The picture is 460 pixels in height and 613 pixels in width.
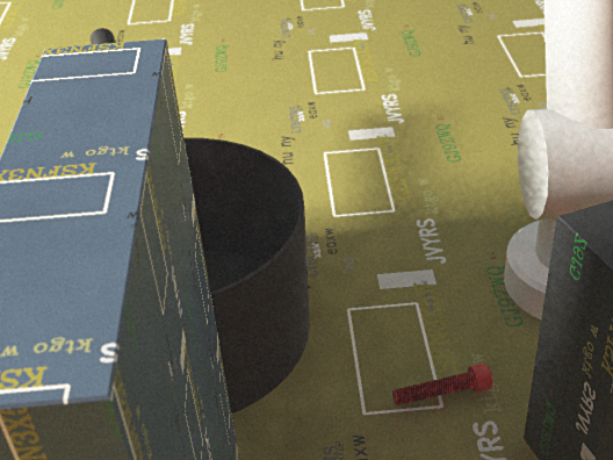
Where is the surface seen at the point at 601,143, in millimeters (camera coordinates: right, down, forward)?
(199, -58, 576)

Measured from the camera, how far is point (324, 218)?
0.780 m

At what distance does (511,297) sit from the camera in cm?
67.6

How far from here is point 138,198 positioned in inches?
10.72

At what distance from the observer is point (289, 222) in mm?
664

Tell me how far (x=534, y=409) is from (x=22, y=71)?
0.775 metres

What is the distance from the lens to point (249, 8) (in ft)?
3.833

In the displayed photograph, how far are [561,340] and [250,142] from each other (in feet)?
1.574

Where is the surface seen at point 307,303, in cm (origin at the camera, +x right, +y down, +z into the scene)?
(0.0, 5.5, 64.2)

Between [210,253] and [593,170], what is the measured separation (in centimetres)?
32.9

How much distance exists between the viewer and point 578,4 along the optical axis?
0.570m

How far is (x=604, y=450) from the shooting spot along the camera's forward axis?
1.585ft

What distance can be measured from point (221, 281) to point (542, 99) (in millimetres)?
433

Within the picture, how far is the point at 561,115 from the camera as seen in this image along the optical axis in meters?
0.592

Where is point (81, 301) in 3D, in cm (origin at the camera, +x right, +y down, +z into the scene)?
(-6.1, 1.9, 23.4)

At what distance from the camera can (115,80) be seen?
338mm
